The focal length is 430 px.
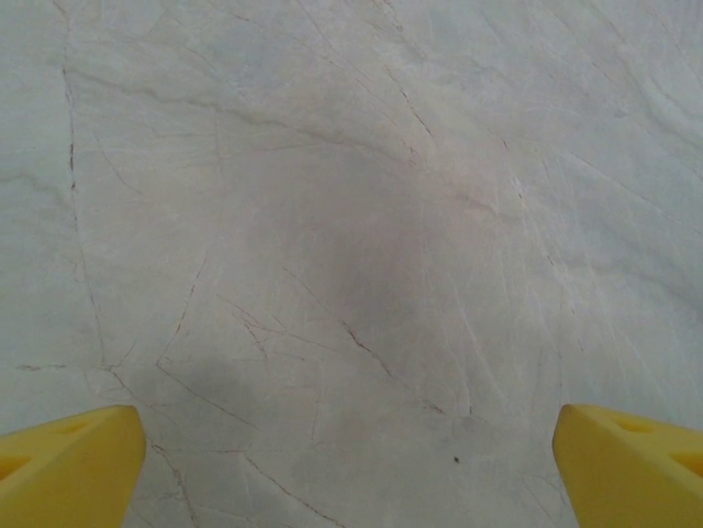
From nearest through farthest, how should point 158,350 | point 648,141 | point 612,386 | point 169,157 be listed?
point 158,350
point 169,157
point 612,386
point 648,141

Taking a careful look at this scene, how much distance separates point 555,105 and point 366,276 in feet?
0.498

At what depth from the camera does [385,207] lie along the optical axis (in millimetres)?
177

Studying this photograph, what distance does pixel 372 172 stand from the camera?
18.1 cm

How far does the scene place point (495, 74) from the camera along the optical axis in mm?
222

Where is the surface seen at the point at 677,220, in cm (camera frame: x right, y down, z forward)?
(17.8, -2.4, 22.8)

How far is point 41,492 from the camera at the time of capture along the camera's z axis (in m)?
0.064

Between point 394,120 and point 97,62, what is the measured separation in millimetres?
121

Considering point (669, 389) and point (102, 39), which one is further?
point (669, 389)

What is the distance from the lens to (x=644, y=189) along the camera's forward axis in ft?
0.749

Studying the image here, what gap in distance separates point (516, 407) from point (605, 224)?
4.23 inches

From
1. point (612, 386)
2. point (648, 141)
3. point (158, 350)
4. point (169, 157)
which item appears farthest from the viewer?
point (648, 141)

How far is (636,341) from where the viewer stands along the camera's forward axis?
0.194 metres

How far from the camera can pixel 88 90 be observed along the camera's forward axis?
156 millimetres

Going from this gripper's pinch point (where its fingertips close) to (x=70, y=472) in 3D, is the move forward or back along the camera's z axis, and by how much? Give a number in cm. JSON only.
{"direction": "back", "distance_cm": 2.2}

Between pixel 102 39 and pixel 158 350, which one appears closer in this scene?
pixel 158 350

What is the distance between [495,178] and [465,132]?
26mm

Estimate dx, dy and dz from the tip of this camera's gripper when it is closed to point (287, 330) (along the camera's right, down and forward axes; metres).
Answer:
(-0.021, -0.013, 0.057)

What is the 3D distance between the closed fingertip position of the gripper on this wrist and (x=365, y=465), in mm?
60

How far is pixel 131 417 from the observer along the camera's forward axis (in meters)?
0.089

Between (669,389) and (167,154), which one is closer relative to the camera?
(167,154)

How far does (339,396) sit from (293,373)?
0.70 inches

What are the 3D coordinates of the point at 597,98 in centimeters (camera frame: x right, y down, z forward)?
(14.2, -9.4, 24.1)

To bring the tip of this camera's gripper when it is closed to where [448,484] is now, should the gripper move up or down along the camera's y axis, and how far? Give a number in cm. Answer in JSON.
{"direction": "down", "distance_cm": 4.1}

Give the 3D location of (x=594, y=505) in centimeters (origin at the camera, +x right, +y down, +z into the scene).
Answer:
(4.7, 4.5, 8.0)

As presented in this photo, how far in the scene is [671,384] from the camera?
0.192 metres

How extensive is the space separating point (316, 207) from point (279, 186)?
16mm
